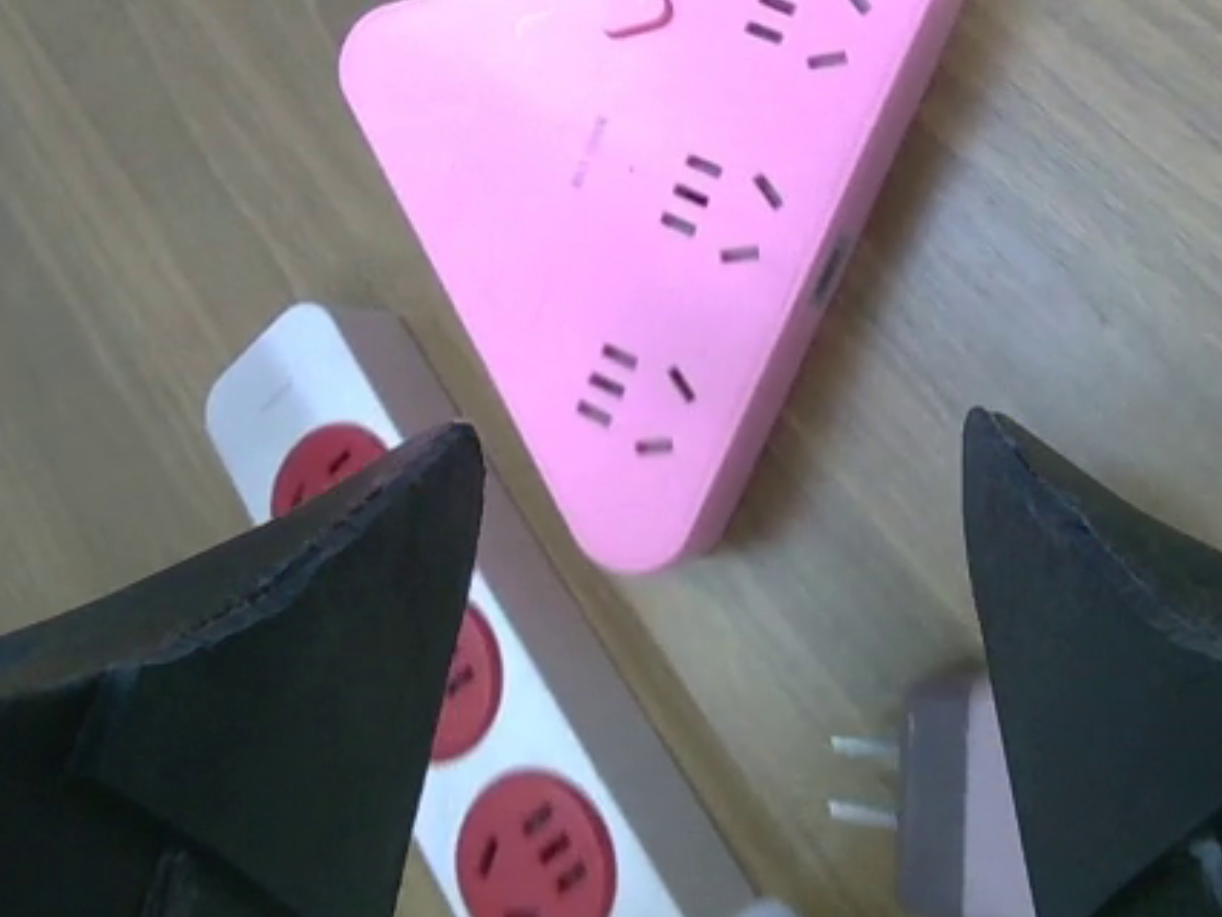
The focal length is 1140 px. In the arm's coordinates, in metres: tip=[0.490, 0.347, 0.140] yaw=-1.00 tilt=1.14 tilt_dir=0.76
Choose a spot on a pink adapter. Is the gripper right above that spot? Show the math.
Pink adapter: at (634, 142)
Going straight down, the gripper lands at: (909, 483)
Error right in the picture ≈ -0.044 m
Error up in the picture ≈ 0.066 m
Picture right, in the arm's axes = (cos(yaw), sin(yaw)) = (cos(-1.00), sin(-1.00)) = (0.540, -0.841)
Picture up, in the arm's axes = (-sin(yaw), cos(yaw)) = (0.841, 0.540)
Move = error right * picture right + error up * picture up = -0.044 * (0.540, -0.841) + 0.066 * (0.841, 0.540) = (0.032, 0.073) m
Target = tip + move = (0.490, 0.347) + (0.032, 0.073) = (0.522, 0.420) m
Length of the move = sqrt(0.032^2 + 0.073^2) = 0.080 m
Lined up (within 0.02 m)? 0.080 >= 0.02, so no
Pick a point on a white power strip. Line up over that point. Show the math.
White power strip: at (622, 892)
Going straight down, the gripper lands at: (909, 483)
Error right in the picture ≈ -0.053 m
Error up in the picture ≈ -0.079 m
Picture right, in the arm's axes = (cos(yaw), sin(yaw)) = (cos(-1.00), sin(-1.00)) = (0.540, -0.841)
Picture up, in the arm's axes = (-sin(yaw), cos(yaw)) = (0.841, 0.540)
Move = error right * picture right + error up * picture up = -0.053 * (0.540, -0.841) + (-0.079) * (0.841, 0.540) = (-0.095, 0.002) m
Target = tip + move = (0.490, 0.347) + (-0.095, 0.002) = (0.395, 0.349) m
Length of the move = sqrt((-0.095)^2 + 0.002^2) = 0.095 m
Lined up before the move (within 0.02 m)? 0.095 >= 0.02, so no
